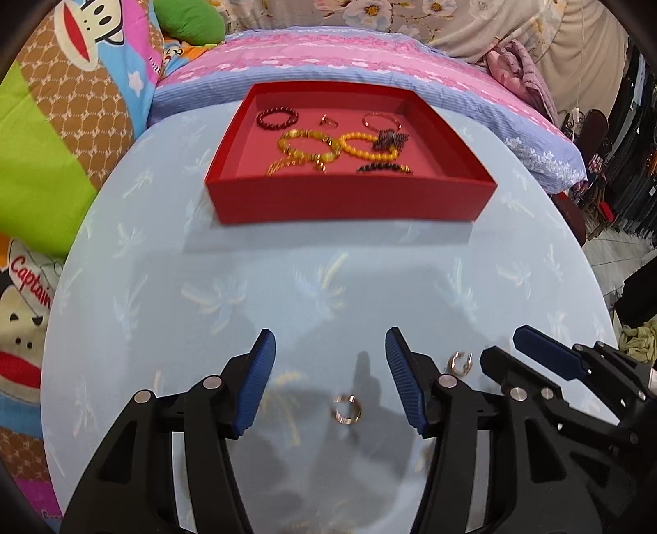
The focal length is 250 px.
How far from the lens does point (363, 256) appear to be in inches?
7.61

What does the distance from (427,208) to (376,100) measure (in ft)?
0.780

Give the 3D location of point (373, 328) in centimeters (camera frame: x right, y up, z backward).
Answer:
(3.0, -4.2, -16.4)

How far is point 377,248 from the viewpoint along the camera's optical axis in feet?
0.651

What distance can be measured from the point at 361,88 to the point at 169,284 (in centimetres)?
35.4

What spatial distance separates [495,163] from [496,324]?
0.267 metres

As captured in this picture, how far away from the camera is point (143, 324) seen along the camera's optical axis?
0.150 meters

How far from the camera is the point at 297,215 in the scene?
0.650ft

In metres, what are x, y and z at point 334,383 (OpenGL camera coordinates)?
(0.003, -0.072, -0.144)

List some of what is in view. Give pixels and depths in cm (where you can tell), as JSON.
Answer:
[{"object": "small ring", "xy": [327, 120]}, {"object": "thin gold bangle", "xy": [381, 120]}, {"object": "table", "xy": [287, 279], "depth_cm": 17.9}, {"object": "red tray", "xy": [349, 201], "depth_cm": 19.0}, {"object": "dark red bead bracelet", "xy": [277, 117]}, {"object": "small gold hoop earring", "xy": [347, 410]}]

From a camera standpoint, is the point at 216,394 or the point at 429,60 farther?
the point at 429,60

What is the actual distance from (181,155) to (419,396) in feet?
1.117

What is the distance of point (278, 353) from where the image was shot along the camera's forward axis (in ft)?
0.496

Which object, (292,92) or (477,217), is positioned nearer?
(477,217)

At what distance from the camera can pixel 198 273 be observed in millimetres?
176

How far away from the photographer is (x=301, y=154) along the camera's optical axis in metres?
0.249

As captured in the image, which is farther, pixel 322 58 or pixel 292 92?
pixel 322 58

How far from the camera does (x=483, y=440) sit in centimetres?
12.1
